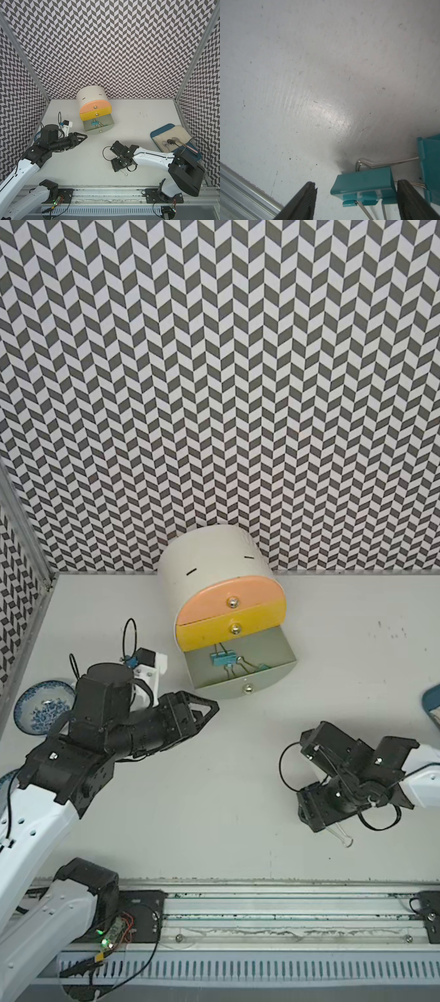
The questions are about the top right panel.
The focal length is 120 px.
Estimate the left/right move needed to align the gripper with the aluminium rail seen at (220, 171). In inches, please. Reply in plain English.
=> Around 6.6 inches left.
Report the distance the aluminium rail seen at (220, 171) lies ahead of the fingertips along the gripper's heading. In inches, please. Reply in plain English.
=> 2.0 inches or so.
